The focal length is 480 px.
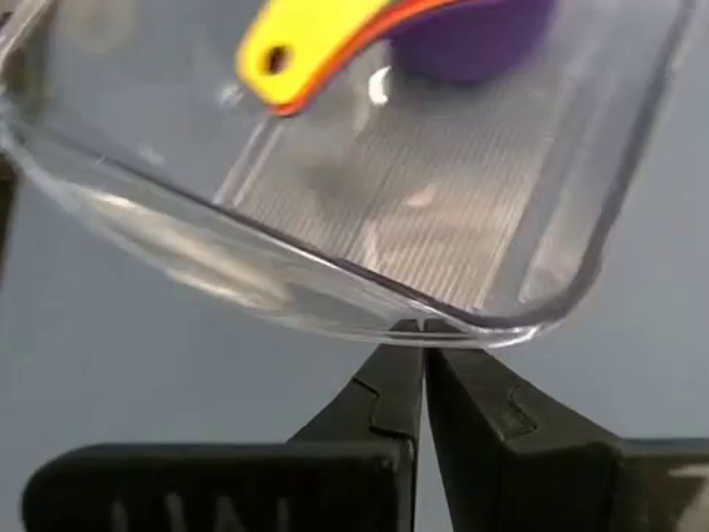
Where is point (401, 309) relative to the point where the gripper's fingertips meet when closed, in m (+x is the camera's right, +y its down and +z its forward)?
(0.001, -0.002, 0.083)

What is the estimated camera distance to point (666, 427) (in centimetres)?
16.0

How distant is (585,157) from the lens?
19.7cm

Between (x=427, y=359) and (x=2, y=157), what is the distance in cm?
24.7

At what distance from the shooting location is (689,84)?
199 mm

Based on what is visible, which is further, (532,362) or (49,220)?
(49,220)

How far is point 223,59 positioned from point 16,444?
189 millimetres

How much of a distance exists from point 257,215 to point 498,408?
0.540 feet

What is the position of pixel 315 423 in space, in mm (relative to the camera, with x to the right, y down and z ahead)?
(-5, 21, 64)

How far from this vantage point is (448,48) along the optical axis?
0.616 ft

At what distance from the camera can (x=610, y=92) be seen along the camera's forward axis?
0.203m

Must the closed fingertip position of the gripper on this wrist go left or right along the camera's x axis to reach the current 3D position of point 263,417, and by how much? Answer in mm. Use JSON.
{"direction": "left", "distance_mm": 51}

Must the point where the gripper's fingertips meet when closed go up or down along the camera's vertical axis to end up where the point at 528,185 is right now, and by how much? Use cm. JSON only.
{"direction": "up", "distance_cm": 5.2}

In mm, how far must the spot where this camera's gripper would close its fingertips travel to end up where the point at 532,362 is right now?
85

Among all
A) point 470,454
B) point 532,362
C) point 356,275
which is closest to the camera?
point 470,454

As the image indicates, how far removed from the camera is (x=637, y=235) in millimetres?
184

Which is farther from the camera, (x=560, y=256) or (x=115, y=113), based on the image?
(x=115, y=113)

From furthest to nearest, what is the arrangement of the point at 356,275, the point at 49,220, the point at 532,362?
the point at 49,220, the point at 356,275, the point at 532,362

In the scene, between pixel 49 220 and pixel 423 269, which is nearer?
pixel 423 269

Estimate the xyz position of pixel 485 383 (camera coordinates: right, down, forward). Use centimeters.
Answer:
(2.0, 1.8, 7.4)

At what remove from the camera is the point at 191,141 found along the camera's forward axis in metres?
0.229

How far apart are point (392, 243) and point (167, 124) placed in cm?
12.3

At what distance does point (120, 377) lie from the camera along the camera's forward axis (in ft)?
0.662

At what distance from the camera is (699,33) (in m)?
0.205

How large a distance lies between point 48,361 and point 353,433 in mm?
195

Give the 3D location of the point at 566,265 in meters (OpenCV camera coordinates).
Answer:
(0.083, 0.000, 0.185)

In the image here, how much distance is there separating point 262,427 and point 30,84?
0.667ft
